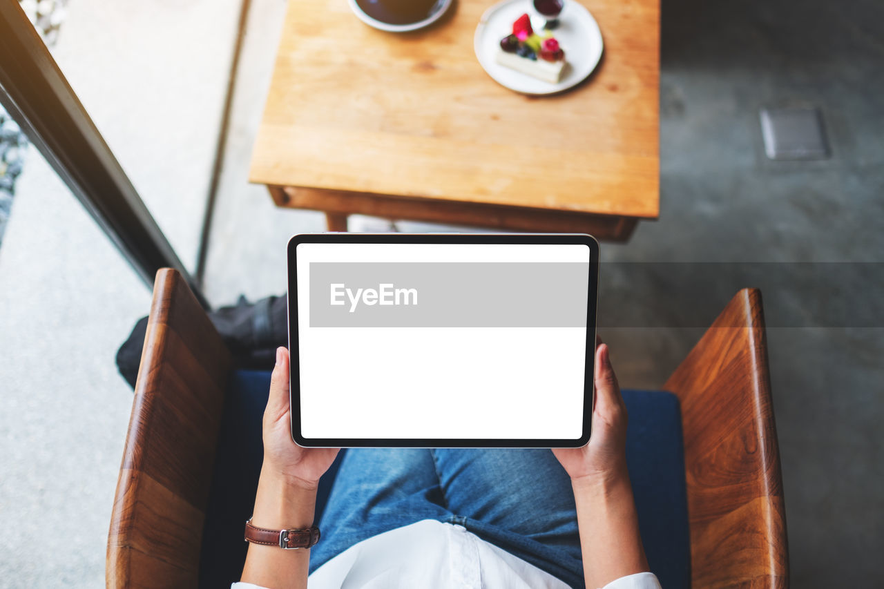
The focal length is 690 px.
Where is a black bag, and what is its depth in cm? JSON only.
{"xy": [233, 330], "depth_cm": 81.8}
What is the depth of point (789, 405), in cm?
109.6
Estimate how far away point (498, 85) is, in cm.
86.5
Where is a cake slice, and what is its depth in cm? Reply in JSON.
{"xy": [531, 52], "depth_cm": 85.2}
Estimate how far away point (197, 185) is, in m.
1.21
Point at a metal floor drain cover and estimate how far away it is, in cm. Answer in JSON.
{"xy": [794, 134], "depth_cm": 128.2}
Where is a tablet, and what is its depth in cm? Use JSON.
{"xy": [442, 340], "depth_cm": 59.7}
